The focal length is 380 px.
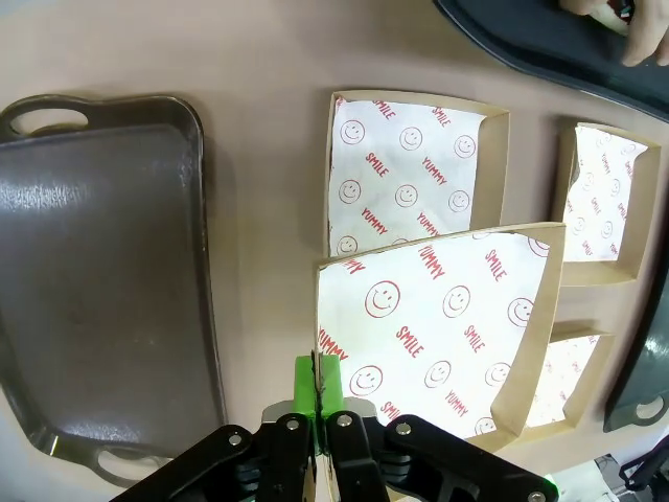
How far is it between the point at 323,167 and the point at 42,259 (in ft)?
0.866

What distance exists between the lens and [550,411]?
390mm

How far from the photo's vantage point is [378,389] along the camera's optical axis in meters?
0.174

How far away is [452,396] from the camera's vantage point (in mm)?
190

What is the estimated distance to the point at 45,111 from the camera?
0.235 meters

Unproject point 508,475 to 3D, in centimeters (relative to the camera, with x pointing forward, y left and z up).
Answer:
(7.2, -4.3, -5.1)

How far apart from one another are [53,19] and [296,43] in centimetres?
21.6

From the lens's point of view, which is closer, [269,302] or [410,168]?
[410,168]

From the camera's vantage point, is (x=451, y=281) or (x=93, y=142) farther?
(x=93, y=142)

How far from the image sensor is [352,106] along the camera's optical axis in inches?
9.95

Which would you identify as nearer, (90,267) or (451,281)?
(451,281)

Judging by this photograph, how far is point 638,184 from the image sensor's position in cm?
29.3

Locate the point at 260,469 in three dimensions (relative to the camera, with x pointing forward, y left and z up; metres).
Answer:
(0.089, 0.018, -0.056)

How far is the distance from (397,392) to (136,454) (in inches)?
13.87

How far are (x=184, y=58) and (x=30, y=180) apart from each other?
0.171m

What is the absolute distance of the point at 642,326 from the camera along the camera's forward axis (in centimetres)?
35.9

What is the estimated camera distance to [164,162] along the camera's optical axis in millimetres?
261

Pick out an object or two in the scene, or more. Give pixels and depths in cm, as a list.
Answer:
- large dark tray (104, 273): 28.4 cm
- paper-lined cardboard box (443, 334): 17.6 cm
